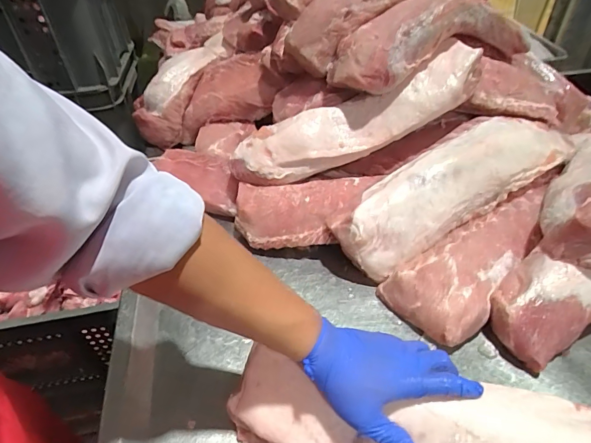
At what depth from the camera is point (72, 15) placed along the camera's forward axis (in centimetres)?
70.6

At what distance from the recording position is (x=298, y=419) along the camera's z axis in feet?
1.28

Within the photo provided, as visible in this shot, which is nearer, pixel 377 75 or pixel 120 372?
pixel 120 372

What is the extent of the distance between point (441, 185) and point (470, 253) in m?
0.11

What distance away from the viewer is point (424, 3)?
0.63 metres

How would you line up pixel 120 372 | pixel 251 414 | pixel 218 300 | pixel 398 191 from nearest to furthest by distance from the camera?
1. pixel 218 300
2. pixel 251 414
3. pixel 120 372
4. pixel 398 191

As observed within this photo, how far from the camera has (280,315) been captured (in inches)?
13.70

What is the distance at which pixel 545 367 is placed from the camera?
19.36 inches

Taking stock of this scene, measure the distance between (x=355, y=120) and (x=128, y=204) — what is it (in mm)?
490

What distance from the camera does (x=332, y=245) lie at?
650mm

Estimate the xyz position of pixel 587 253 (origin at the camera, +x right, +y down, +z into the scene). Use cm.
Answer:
(36.4, 4.0, 48.7)

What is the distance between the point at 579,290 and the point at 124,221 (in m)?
0.53

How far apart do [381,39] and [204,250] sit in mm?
481

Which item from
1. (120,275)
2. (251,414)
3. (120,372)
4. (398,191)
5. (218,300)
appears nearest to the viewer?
(120,275)

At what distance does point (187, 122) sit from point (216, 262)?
25.51 inches

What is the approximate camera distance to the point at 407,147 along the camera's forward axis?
740 millimetres

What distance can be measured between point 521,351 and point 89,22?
882 mm

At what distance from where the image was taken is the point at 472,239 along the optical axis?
60.1cm

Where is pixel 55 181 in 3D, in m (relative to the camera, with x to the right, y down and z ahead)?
(-0.152, -0.025, 0.246)

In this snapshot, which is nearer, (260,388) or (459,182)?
(260,388)

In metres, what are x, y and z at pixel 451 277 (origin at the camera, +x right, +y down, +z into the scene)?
(0.216, 0.078, 0.540)

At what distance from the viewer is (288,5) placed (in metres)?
0.71

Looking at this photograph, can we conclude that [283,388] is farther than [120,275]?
Yes
